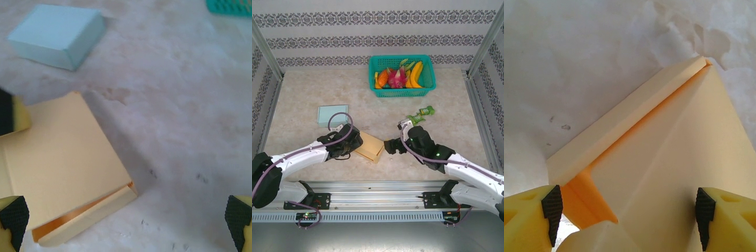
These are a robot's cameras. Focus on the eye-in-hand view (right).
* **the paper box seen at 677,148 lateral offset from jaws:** Right: 2.0 cm
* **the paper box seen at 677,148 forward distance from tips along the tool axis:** 1.0 cm
